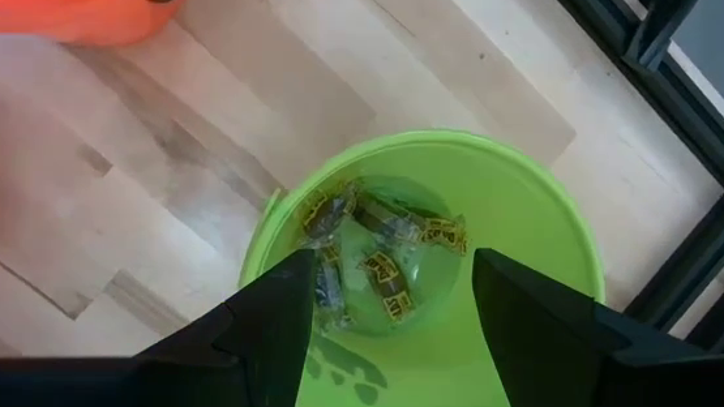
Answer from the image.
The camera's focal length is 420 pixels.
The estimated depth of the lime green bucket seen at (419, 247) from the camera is 27.2cm.
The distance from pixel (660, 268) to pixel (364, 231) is 22.2cm.
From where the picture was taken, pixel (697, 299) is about 30.7cm away.
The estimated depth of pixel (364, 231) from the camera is 26.7cm.
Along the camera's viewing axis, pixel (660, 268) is 30.6cm out.
